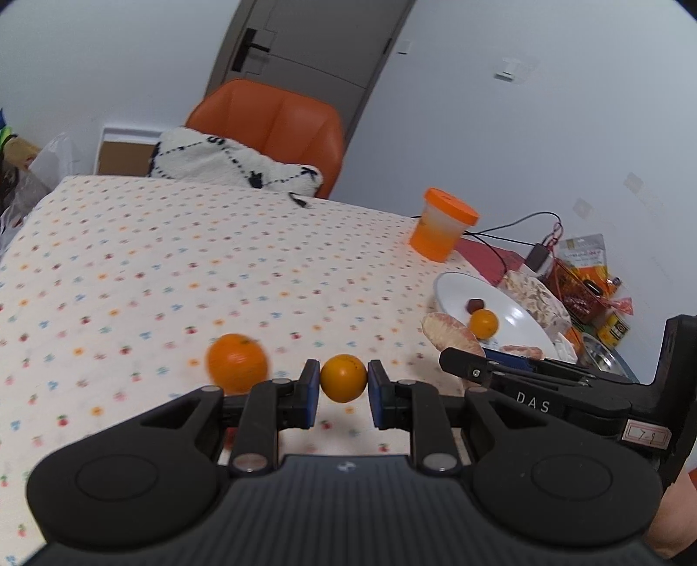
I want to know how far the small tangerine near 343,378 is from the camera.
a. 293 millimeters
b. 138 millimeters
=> b.
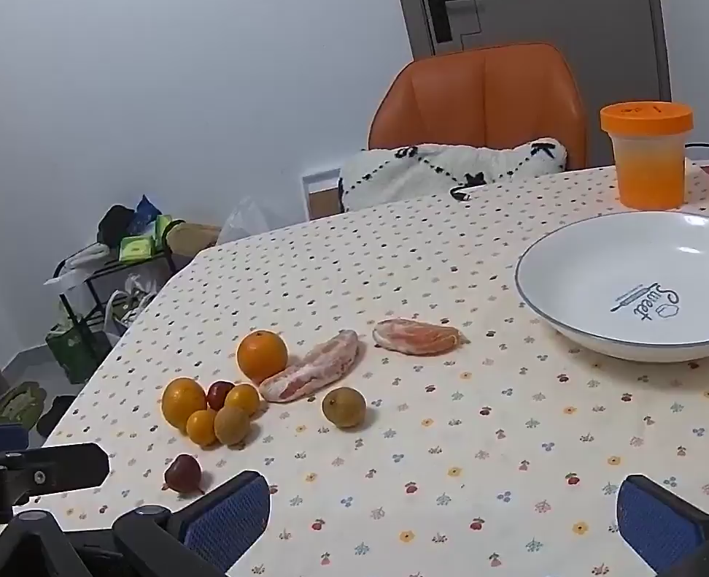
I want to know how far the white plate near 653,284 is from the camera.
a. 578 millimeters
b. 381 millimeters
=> b.
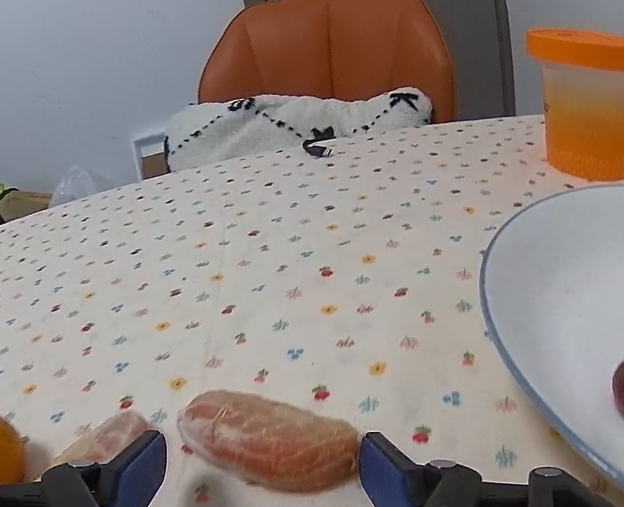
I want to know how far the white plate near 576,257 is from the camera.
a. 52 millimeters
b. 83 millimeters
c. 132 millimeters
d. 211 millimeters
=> d.
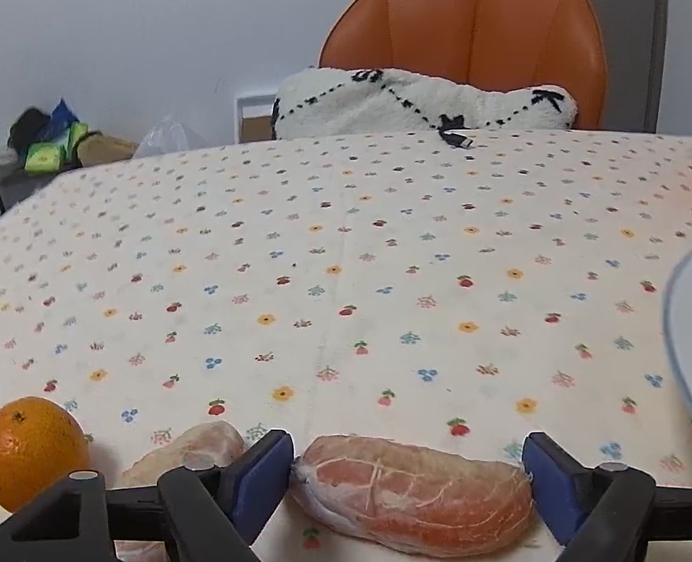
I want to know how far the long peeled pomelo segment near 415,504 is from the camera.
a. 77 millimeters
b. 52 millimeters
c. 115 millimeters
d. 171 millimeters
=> c.
